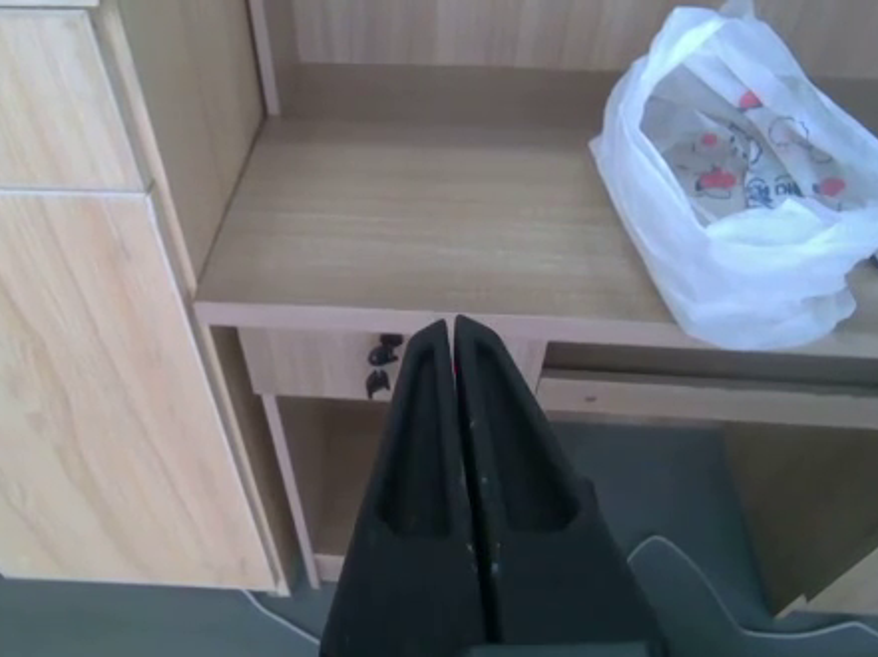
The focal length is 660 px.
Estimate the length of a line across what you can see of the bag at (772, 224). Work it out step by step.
Real size ≈ 25.0 cm
Edge pixels: (628, 73), (853, 310)
Size in the image = √((853 - 628)² + (310 - 73)²) = 327 px
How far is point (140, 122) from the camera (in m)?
0.403
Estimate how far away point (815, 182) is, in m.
0.543
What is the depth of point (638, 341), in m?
0.494
